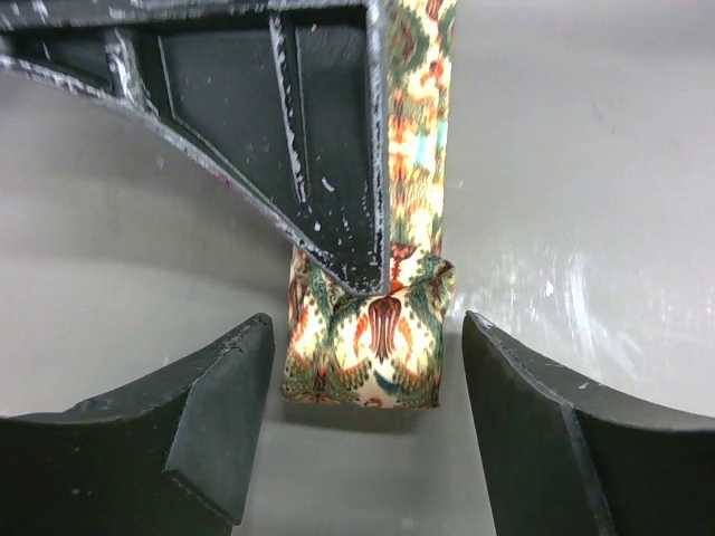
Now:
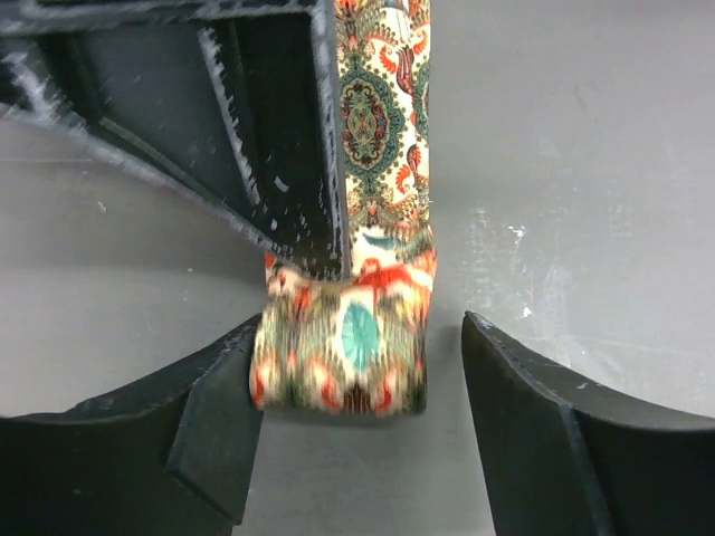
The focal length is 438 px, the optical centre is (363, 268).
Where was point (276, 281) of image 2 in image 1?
moved
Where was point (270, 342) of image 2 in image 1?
moved
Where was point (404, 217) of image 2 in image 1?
moved
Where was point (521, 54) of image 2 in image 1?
[543, 72]
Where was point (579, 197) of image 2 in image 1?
[598, 193]
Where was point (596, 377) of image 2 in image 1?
[619, 362]
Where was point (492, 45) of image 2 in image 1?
[517, 63]
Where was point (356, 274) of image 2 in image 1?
moved
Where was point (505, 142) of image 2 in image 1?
[529, 141]
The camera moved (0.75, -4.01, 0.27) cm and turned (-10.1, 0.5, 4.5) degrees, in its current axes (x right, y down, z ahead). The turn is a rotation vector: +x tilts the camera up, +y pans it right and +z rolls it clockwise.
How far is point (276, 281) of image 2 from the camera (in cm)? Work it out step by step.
Match in image 1: it moved, so can't triangulate
Estimated depth ≈ 13.0 cm
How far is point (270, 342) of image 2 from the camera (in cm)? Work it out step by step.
Match in image 1: it moved, so can't triangulate
Estimated depth ≈ 12.2 cm
